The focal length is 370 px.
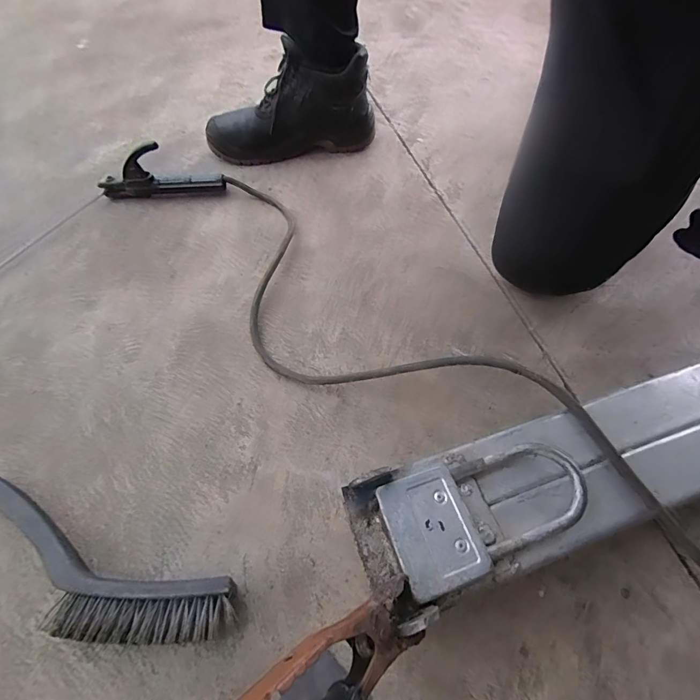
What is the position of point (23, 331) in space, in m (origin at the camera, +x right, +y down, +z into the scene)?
(-0.416, -0.024, 0.466)

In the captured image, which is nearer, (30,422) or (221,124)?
(30,422)

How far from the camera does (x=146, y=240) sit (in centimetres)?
55.2

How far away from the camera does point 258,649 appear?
1.009 feet

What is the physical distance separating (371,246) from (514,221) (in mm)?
198

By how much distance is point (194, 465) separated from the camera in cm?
38.6

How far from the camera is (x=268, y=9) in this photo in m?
0.571

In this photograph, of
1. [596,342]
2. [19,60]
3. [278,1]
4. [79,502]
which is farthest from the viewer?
[19,60]

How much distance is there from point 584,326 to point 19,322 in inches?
29.01

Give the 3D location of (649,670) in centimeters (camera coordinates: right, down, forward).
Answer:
(24.4, 26.0, 29.7)

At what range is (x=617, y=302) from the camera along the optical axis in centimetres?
49.9

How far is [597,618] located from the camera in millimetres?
316

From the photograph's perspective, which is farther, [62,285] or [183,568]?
[62,285]

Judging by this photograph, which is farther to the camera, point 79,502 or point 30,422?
point 30,422

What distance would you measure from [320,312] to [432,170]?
36.0 centimetres

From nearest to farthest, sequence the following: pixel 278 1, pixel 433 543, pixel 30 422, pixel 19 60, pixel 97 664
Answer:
pixel 433 543
pixel 97 664
pixel 30 422
pixel 278 1
pixel 19 60

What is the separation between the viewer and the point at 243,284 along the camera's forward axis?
515 millimetres

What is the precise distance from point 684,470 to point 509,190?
343mm

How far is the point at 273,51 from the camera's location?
868mm

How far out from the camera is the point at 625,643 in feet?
1.010

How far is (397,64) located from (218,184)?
572mm

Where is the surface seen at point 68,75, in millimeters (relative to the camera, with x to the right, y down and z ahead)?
(-617, -603, 801)

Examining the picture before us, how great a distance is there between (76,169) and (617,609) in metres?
0.948
